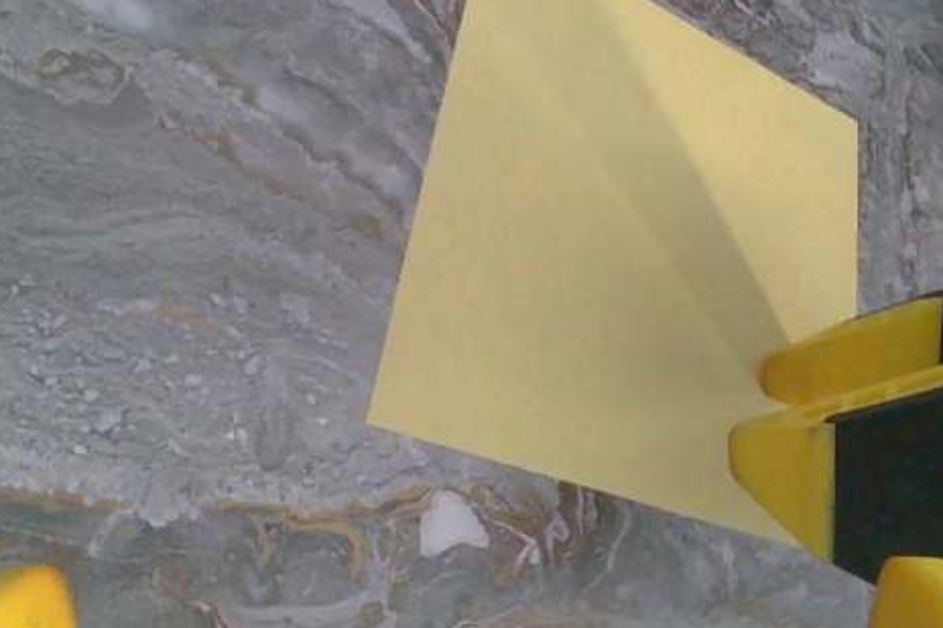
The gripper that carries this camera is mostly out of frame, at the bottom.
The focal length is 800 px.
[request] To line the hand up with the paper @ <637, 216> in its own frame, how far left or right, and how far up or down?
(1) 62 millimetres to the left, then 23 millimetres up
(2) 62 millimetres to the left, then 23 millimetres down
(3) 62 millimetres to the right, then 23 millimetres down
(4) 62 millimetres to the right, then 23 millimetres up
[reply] (3)
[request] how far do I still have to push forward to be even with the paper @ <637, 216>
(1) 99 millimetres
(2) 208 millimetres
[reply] (2)
